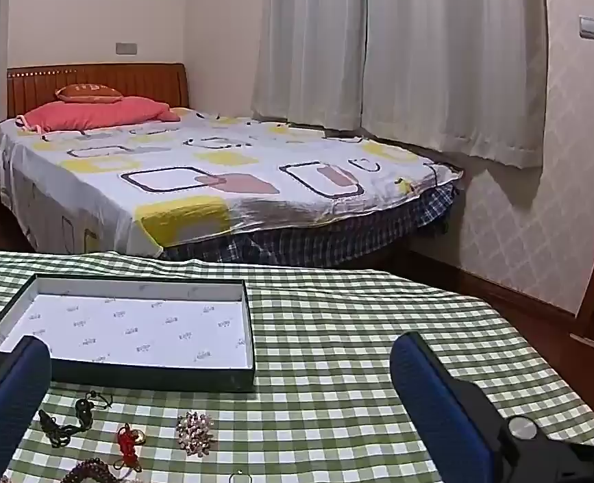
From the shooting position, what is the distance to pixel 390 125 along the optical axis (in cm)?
187.6

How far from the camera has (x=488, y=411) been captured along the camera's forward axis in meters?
0.084

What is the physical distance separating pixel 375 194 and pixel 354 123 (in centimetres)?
82.3

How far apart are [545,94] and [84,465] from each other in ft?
5.955

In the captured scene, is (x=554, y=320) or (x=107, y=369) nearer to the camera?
(x=107, y=369)

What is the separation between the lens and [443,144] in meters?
1.677

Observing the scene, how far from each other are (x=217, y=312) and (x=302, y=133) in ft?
5.398

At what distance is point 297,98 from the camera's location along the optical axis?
2.191 metres

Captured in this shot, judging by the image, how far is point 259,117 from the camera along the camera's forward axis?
97.29 inches

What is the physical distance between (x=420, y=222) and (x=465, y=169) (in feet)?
1.272

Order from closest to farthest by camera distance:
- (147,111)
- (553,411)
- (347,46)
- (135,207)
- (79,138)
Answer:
(553,411) < (135,207) < (79,138) < (347,46) < (147,111)

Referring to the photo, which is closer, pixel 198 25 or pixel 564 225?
pixel 564 225

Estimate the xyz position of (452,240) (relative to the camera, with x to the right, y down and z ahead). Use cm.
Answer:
(72.8, -0.1, 186.3)

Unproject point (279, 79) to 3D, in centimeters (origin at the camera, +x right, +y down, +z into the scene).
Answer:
(-7.9, -91.9, 227.7)

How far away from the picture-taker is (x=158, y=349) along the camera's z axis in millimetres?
489

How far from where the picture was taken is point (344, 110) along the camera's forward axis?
6.614ft

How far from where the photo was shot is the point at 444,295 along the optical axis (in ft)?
2.356

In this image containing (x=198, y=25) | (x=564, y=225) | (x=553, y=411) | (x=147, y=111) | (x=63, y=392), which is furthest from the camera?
(x=198, y=25)

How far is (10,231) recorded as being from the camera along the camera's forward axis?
1.976 meters

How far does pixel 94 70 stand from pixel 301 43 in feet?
4.792

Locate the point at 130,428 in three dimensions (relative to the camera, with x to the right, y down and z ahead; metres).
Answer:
(-0.156, 0.188, 0.361)

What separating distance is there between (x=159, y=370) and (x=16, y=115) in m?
2.502

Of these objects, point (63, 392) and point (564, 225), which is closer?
point (63, 392)
